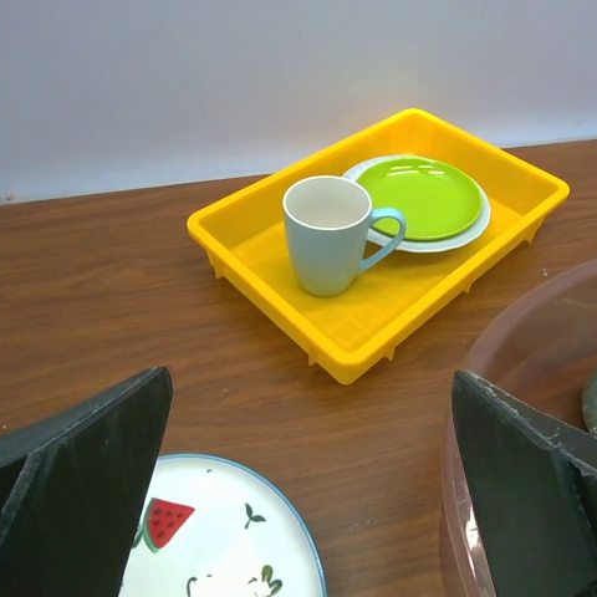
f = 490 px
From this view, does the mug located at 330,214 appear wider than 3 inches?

yes

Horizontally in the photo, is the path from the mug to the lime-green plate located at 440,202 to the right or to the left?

right

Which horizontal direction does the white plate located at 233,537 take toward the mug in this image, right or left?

right

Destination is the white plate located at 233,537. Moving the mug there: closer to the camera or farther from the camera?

closer

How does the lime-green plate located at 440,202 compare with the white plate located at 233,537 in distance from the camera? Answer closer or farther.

farther

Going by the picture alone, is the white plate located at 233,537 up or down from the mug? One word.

down

